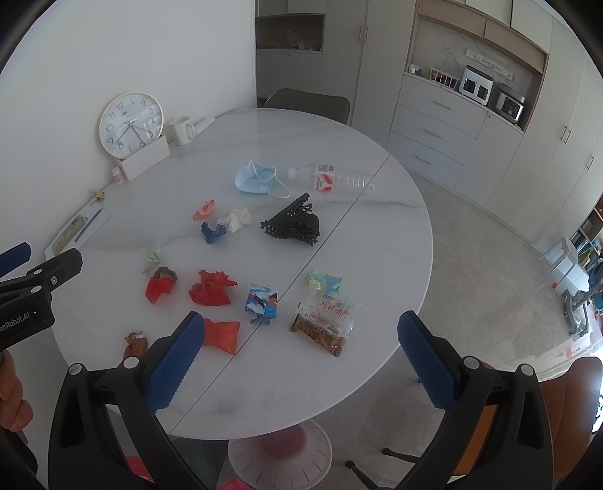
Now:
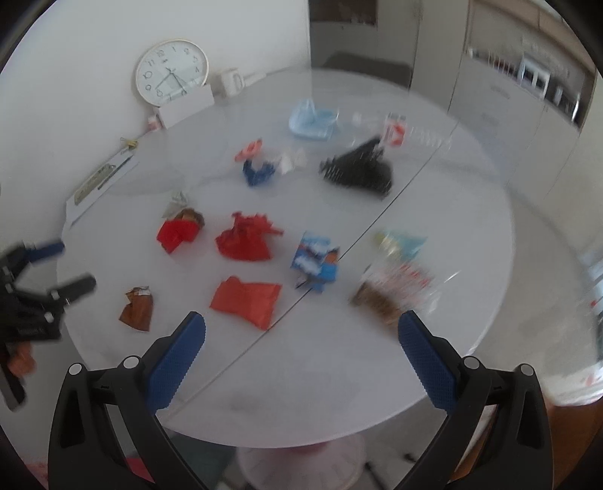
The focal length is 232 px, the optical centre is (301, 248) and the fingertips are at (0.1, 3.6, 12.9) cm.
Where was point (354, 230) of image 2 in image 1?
[289, 275]
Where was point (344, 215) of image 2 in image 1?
[282, 263]
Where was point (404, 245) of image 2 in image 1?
[326, 284]
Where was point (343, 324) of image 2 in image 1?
[286, 345]
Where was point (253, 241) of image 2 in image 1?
[216, 292]
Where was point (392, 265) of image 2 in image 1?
[315, 301]
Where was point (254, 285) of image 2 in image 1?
[221, 324]
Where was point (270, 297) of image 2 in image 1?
[233, 331]
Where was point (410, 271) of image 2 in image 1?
[328, 305]
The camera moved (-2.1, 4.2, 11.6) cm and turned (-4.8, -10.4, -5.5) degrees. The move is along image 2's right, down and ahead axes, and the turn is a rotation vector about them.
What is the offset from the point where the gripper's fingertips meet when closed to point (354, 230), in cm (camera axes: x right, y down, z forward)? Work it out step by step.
Same point in image 1: (289, 275)
Lens distortion: too large to triangulate
Estimated depth ≈ 32.9 cm
Right of the camera ≈ 7.8 cm
Down from the camera ≈ -2.7 cm
Offset = (right, down, depth) - fingertips = (7.8, -2.7, 32.9) - (0.1, 3.6, 12.9) = (7.7, -6.3, 20.0) cm
Between the fingers? no
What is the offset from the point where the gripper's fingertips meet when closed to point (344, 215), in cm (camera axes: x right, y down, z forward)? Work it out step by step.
Same point in image 1: (282, 263)
Lens distortion: small
With the camera's turn undone = (282, 263) rotated by (4.8, 10.4, 5.5) degrees = (324, 244)
Shift in y = 244 - 215 = 29 px
Pixels from centre = 244 - 248 = -4 px
Depth = (focal length · move down - pixels from centre · move ahead) / shift = (232 · 4.2 - (-4) · 11.6) / 29 = (974.4 - (-46.4)) / 29 = 1020.8 / 29 = 35.2 cm
Right of the camera ≈ 6.8 cm
Down from the camera ≈ -5.3 cm
Offset = (right, down, depth) - fingertips = (6.8, -5.3, 35.2) - (0.1, 3.6, 12.9) = (6.7, -8.9, 22.3) cm
Between the fingers? no
